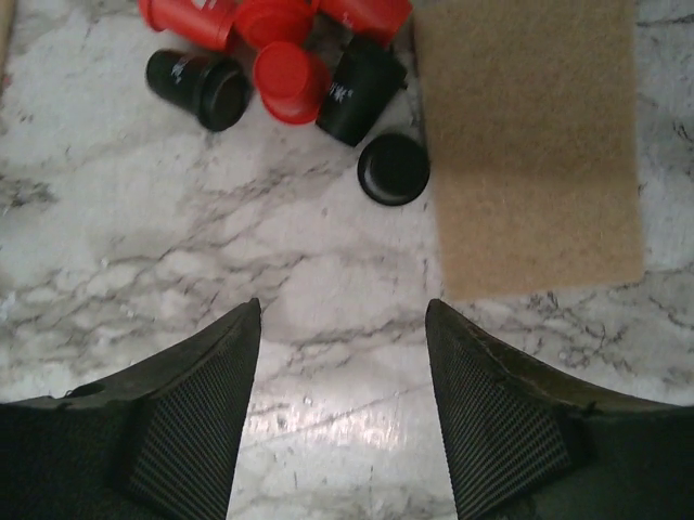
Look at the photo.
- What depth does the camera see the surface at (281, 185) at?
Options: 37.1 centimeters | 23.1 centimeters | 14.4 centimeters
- 23.1 centimeters
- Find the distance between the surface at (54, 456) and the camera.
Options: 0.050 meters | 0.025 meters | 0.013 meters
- 0.050 meters
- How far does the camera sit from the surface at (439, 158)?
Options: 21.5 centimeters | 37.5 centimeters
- 21.5 centimeters
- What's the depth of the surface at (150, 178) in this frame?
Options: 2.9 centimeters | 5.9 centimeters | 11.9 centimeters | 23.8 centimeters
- 23.8 centimeters
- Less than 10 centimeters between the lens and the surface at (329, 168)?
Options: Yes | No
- No
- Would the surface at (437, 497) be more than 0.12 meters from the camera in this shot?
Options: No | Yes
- Yes
